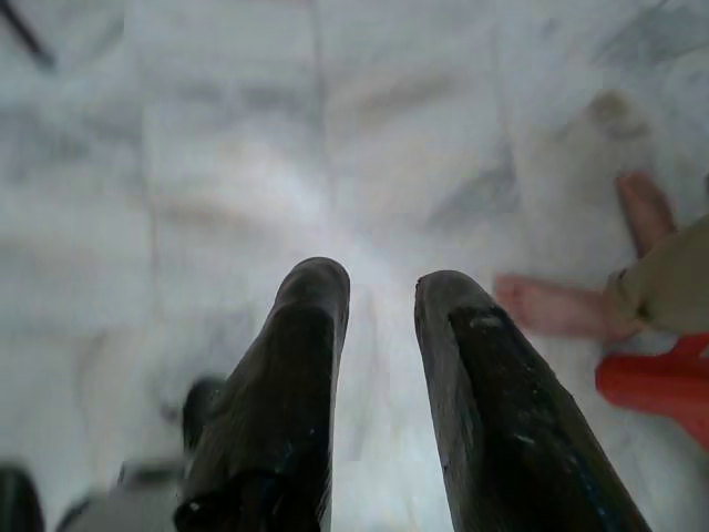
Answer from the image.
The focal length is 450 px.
Along the camera's viewing axis, the spot at pixel (598,169) is 84.2 cm out.
Between the spot at pixel (456,358) and the spot at pixel (682,54), the one that lies farther from the camera is the spot at pixel (682,54).
The segment joining the spot at pixel (258,233) and the spot at pixel (598,169) has a length of 64.5 cm.
